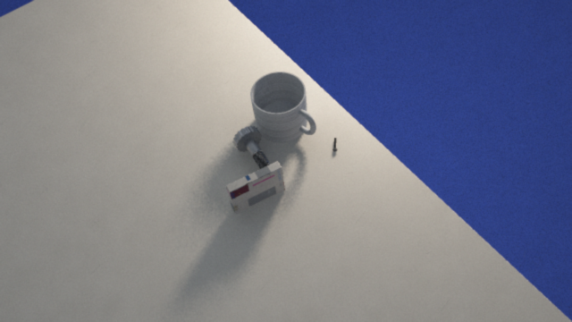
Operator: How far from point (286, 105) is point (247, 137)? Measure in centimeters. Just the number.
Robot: 11.3
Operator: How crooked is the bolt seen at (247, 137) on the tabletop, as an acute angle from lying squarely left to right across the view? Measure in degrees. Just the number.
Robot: 61
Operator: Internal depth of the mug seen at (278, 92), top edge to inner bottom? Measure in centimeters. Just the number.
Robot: 7.3
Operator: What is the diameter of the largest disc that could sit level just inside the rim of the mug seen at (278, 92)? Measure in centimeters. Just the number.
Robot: 8.8
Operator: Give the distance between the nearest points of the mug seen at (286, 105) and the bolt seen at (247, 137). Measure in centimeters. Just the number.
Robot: 0.6
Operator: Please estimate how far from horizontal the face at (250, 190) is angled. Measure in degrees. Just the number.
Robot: 90
